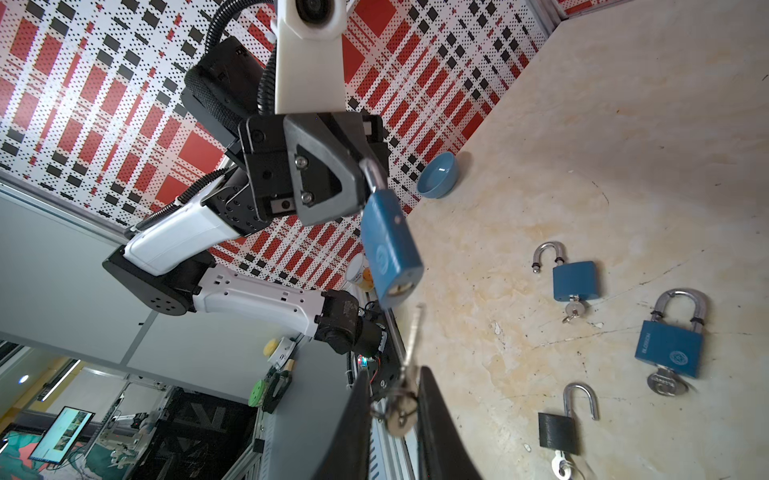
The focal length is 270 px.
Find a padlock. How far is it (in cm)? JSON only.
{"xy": [389, 253], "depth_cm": 9.7}
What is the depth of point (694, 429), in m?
0.207
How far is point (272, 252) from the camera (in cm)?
76.0
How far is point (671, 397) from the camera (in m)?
0.224
